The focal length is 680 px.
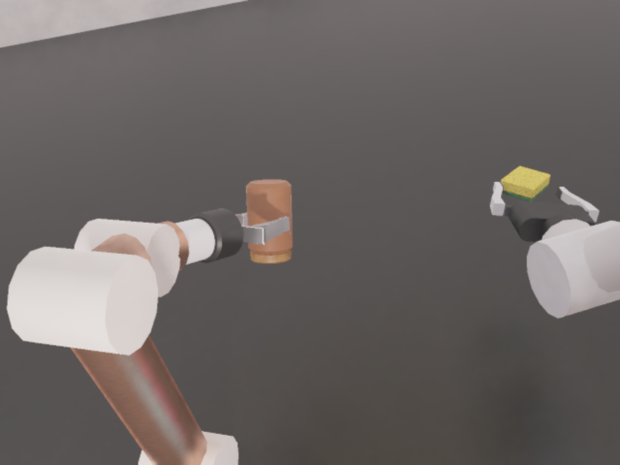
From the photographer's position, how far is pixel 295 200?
158.5 cm

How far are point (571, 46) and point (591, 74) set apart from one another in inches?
8.55

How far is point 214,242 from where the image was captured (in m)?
0.933

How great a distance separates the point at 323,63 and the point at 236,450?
1.582 meters

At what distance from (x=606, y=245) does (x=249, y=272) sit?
29.32 inches

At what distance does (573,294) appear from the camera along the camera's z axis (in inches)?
33.56

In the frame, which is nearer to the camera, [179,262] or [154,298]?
[154,298]

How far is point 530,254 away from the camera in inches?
36.54

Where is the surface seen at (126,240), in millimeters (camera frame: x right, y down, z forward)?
(-205, 9, 768)

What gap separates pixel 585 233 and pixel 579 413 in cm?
31.1

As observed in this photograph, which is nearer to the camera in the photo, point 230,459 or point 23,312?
point 23,312

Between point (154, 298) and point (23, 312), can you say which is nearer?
point (23, 312)

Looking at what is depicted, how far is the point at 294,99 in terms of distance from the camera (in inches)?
79.65

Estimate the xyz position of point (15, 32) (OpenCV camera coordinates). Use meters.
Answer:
(-1.131, -0.770, 2.654)

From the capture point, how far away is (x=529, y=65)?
2046mm

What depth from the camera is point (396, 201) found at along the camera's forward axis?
153.9cm

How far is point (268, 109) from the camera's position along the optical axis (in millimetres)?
1983
